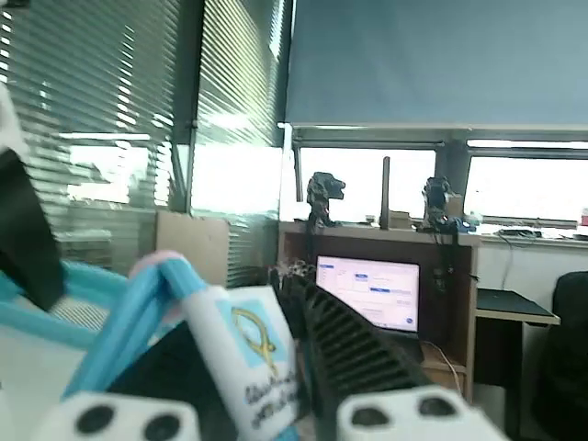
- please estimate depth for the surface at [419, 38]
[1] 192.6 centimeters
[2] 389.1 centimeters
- [1] 192.6 centimeters
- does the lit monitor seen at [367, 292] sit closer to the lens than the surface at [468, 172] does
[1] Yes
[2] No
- [1] Yes
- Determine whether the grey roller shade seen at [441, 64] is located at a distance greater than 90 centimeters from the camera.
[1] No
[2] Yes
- [2] Yes
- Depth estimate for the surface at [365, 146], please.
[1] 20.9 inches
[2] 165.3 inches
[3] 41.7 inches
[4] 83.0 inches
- [4] 83.0 inches
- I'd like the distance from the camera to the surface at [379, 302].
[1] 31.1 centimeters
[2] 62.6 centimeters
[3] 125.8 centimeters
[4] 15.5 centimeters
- [3] 125.8 centimeters
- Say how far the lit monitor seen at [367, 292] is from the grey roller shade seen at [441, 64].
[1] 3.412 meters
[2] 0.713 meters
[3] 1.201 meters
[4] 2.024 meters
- [3] 1.201 meters
